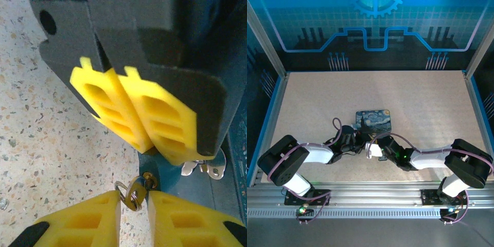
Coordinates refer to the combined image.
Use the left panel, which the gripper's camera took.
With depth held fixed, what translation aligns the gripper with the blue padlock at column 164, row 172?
13 millimeters right / 14 millimeters up.
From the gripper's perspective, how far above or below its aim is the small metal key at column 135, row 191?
7 millimeters up.
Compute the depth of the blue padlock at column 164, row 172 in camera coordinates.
89 millimeters.
